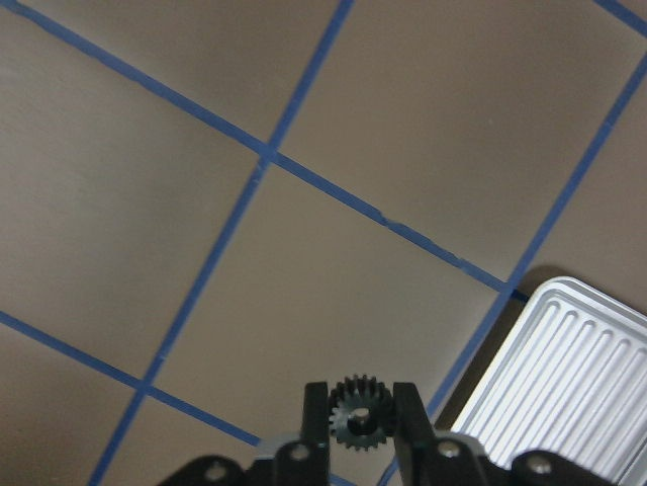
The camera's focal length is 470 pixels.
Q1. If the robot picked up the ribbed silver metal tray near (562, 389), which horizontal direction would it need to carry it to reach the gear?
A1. Left.

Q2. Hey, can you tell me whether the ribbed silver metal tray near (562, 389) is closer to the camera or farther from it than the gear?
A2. Farther.

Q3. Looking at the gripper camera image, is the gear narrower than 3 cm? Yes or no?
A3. Yes.

